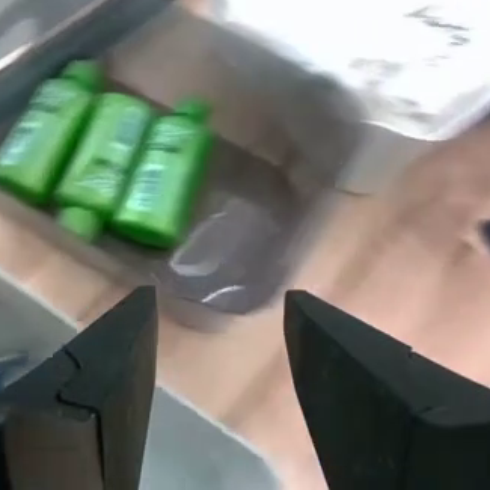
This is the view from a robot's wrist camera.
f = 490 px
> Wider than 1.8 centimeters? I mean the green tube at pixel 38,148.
yes
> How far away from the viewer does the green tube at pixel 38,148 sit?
28.1 centimeters
